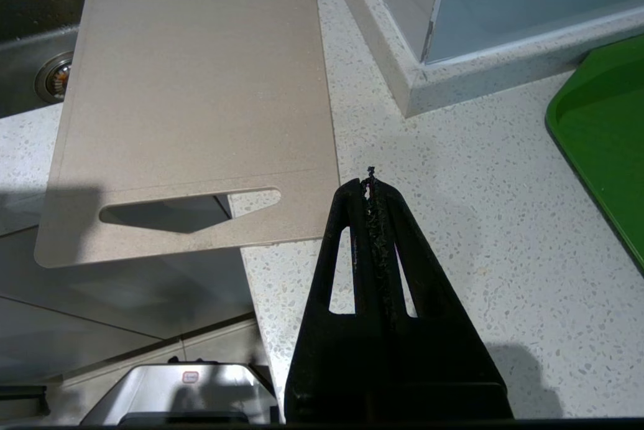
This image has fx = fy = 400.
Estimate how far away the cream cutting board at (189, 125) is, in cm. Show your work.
Actual size ≈ 26.0 cm
Edges: (59, 125), (332, 125)
Apparent size = 332 − 59 = 273 px
Distance from the camera = focal length × actual size / apparent size = 400 × 26.0 / 273 = 38.1 cm
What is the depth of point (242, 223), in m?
0.334
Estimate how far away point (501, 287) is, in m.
0.313
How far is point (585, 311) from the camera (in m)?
0.304
